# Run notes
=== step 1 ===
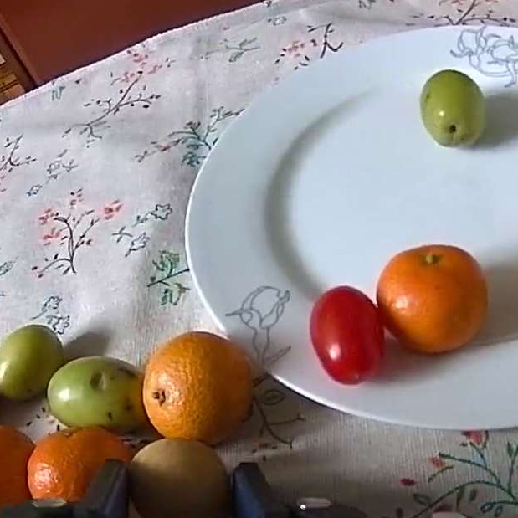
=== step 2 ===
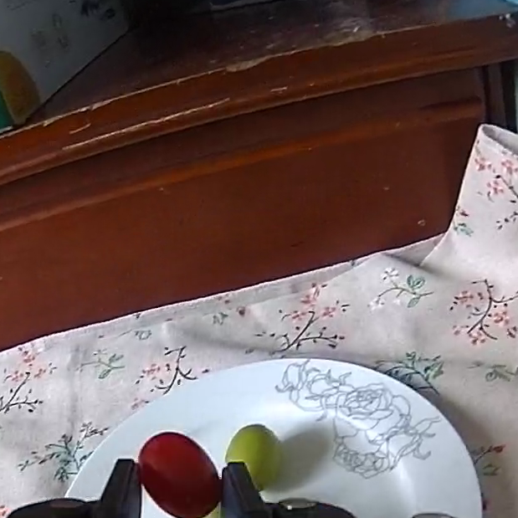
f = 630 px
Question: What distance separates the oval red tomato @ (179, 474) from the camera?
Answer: 140 millimetres

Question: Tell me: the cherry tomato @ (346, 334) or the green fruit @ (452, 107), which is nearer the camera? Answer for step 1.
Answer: the cherry tomato

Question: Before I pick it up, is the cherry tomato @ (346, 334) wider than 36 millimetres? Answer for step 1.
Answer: no

